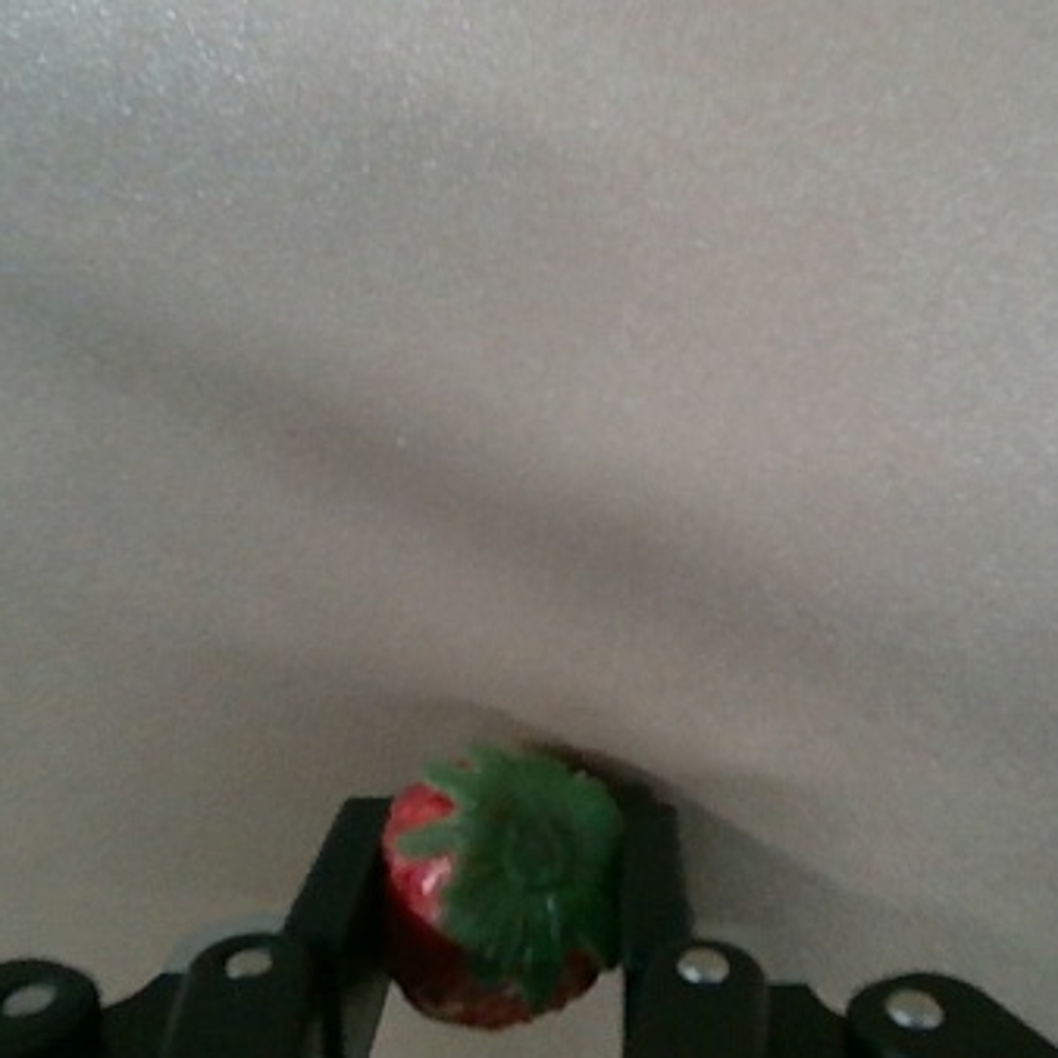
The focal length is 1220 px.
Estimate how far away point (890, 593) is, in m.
0.15
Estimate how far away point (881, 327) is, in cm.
14.4
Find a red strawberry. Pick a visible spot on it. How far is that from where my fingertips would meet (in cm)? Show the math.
Where the fingertips would meet: pixel (506, 919), depth ≈ 16.4 cm
Red strawberry: pixel (505, 840), depth ≈ 13.6 cm
Ahead = object depth - fingertip depth = 13.6 - 16.4 = -2.8 cm
Right of the fingertips ≈ 0.2 cm
Down from the fingertips ≈ -2.0 cm
Total distance = √(ahead² + right² + down²) = √((-2.8)² + 0.2² + (-2.0)²) = 3.4 cm
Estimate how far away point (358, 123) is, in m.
0.15
